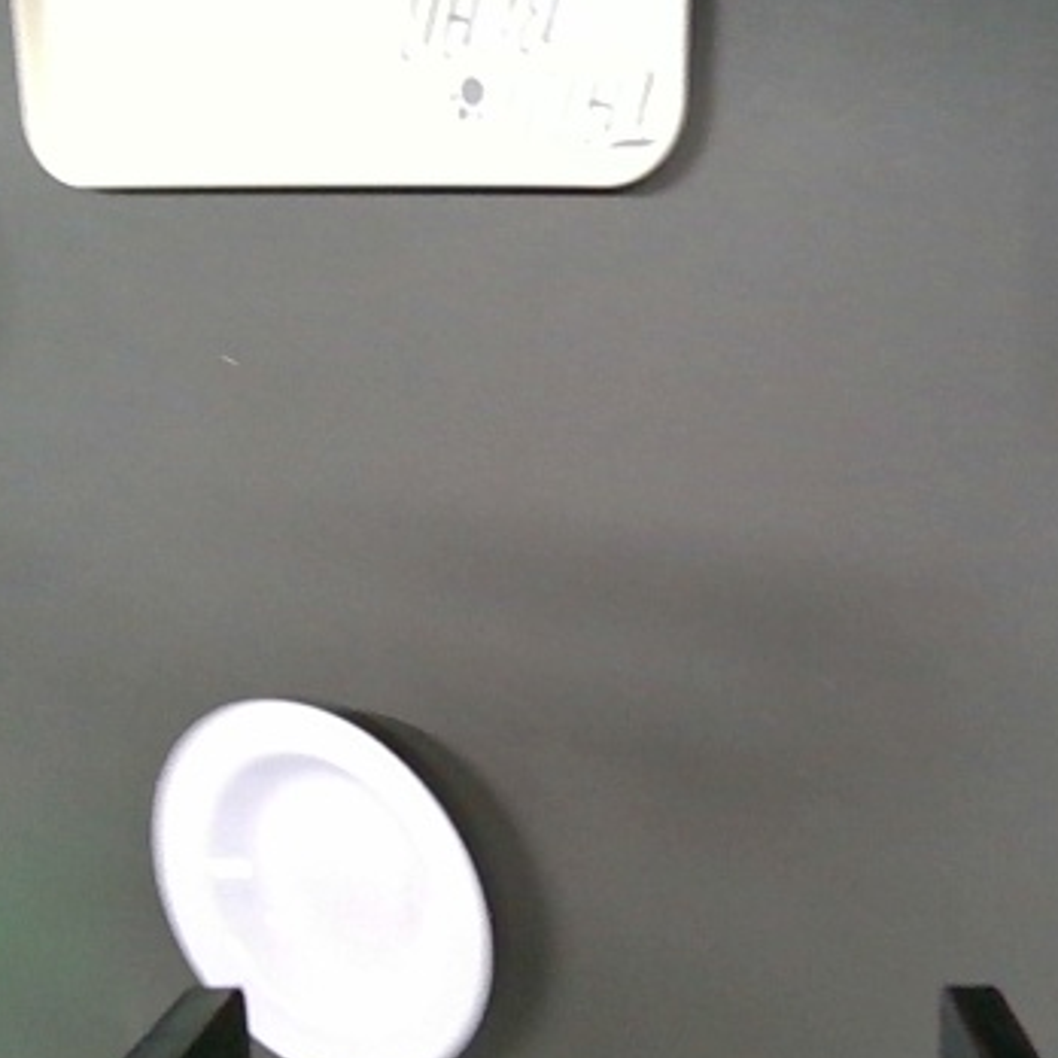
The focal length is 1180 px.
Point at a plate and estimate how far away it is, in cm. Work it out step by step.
Position in the image: (314, 874)
Edges: (181, 743), (468, 1045)
Span in pixels = √((468 - 181)² + (1045 - 743)²) = 417 px
Physical span ≈ 22.4 cm
Depth = focal length × physical span / span in pixels = 1180 × 22.4 / 417 = 63.4 cm
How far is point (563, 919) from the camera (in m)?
0.60
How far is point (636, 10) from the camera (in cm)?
47.9
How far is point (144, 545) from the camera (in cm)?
66.7
